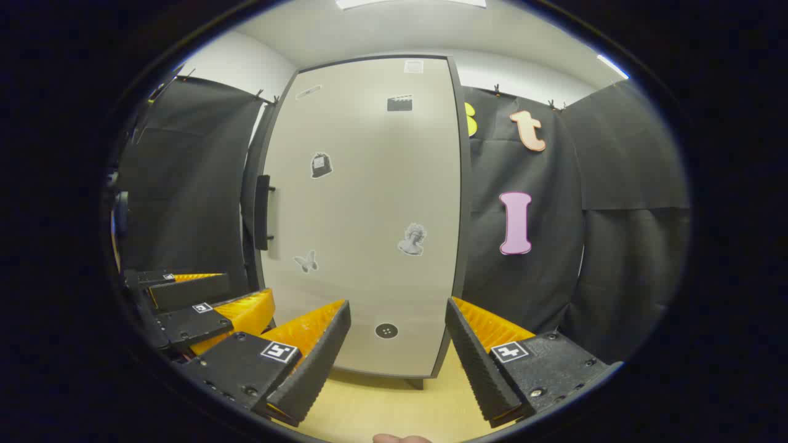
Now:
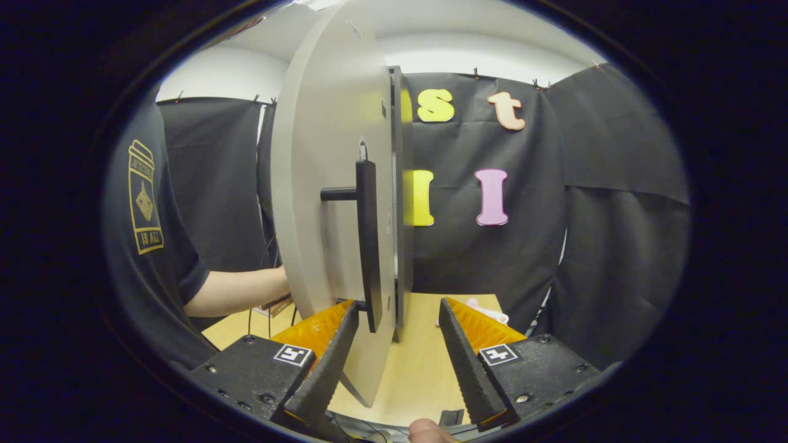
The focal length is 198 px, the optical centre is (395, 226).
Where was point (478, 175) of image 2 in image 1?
[502, 198]
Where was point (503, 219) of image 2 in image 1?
[527, 247]
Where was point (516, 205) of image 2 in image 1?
[537, 232]
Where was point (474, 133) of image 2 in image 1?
[497, 152]
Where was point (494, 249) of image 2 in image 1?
[515, 281]
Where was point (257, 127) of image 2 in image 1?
[253, 124]
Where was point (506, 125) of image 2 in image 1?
[529, 146]
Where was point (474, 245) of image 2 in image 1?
[494, 275]
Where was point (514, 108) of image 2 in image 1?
[535, 128]
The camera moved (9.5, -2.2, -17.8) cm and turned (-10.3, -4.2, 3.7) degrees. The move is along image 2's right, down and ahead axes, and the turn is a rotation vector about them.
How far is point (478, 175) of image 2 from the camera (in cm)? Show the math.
Match in image 1: (502, 198)
Lens distortion: too large to triangulate
Depth ≈ 84.3 cm
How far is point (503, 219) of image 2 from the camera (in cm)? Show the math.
Match in image 1: (527, 247)
Lens distortion: too large to triangulate
Depth ≈ 85.3 cm
